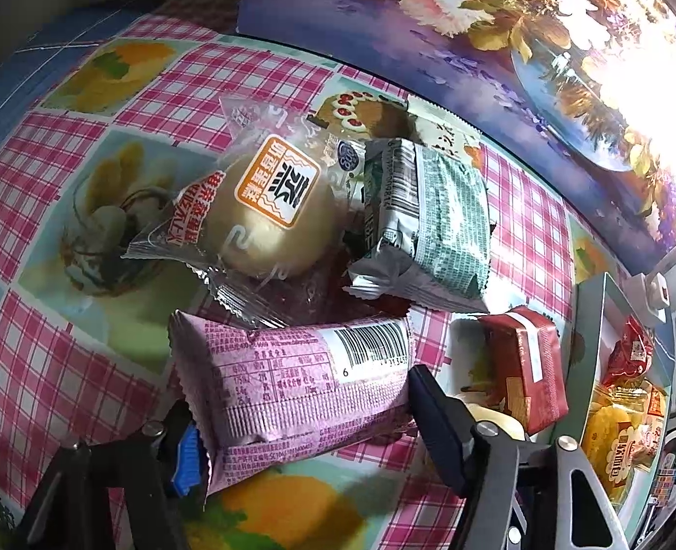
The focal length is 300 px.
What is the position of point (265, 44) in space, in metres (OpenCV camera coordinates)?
(-0.060, -0.208, 0.207)

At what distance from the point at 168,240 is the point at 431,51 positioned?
0.239m

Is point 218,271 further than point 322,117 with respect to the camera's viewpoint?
No

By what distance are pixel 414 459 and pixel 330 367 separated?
83 mm

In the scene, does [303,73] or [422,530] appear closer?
[422,530]

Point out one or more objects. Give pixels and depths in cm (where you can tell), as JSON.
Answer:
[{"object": "barcode", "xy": [371, 347], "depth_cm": 10.6}, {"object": "silver-green foil packet", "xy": [427, 229], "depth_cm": 10.9}, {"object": "desk", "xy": [48, 372]}, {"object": "orange label", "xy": [269, 214], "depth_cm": 10.8}, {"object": "dark red foil packet", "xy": [525, 367], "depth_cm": 13.4}]

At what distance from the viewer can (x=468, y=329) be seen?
6.31 inches

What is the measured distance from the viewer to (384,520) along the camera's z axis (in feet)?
0.374

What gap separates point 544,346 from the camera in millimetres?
141

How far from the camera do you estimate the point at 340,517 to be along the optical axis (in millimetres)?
110

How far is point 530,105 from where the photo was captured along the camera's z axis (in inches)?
7.62

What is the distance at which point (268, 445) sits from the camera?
0.255ft

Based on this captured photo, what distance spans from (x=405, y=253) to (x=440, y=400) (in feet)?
0.170

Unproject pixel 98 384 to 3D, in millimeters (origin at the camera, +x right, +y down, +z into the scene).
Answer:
(-112, 51, 102)

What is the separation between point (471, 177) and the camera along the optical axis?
0.126 metres

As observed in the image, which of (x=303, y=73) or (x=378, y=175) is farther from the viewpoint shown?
(x=303, y=73)

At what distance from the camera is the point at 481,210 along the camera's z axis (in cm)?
12.2

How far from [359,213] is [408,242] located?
0.135 feet
